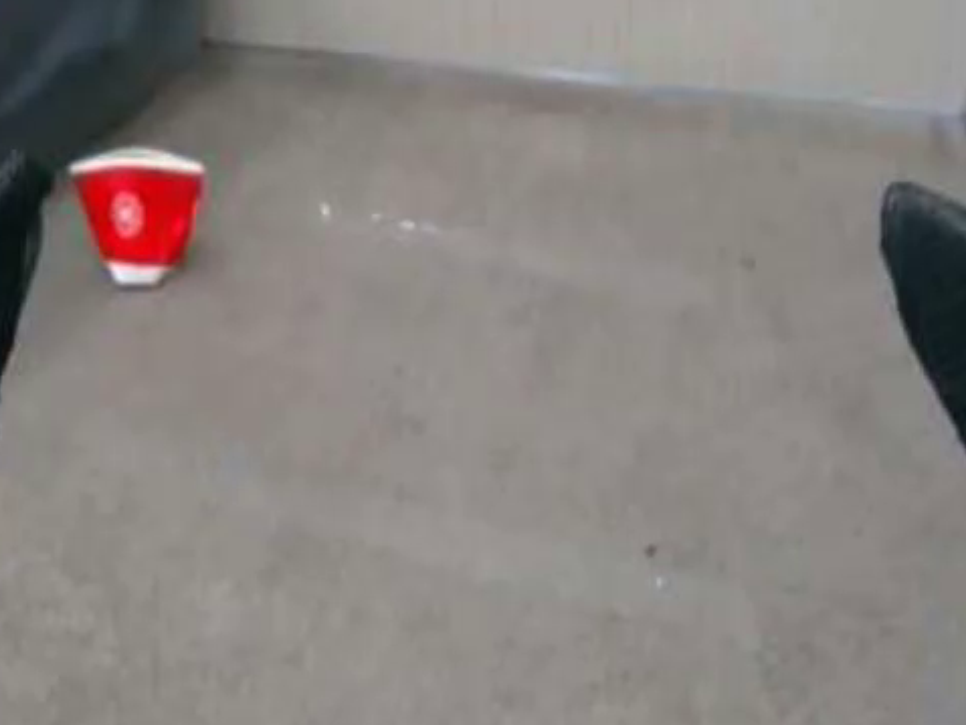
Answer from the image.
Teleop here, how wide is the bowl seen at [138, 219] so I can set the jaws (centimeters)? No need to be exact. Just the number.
13
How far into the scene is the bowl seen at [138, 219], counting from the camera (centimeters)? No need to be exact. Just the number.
111
